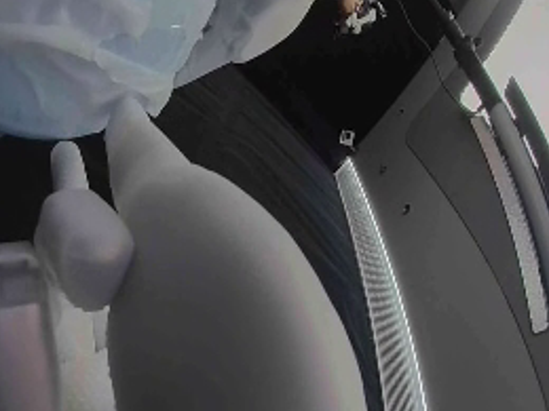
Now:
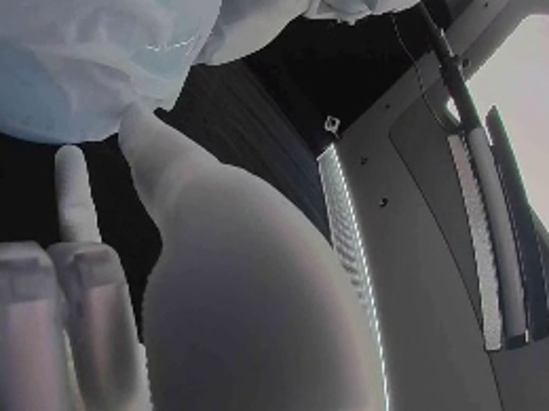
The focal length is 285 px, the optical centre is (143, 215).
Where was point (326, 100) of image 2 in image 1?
[339, 114]
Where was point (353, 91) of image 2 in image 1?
[366, 102]
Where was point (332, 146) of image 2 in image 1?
[349, 159]
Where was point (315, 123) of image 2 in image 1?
[330, 138]
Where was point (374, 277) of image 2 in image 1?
[403, 287]
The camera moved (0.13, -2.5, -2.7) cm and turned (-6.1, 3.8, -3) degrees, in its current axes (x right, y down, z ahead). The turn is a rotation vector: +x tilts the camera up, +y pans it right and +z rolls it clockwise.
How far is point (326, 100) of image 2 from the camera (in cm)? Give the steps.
In image 1: (339, 114)
Lens distortion: too large to triangulate
Estimated depth ≈ 217.8 cm
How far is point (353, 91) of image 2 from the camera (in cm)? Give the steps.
In image 1: (366, 102)
Lens distortion: too large to triangulate
Estimated depth ≈ 204.8 cm
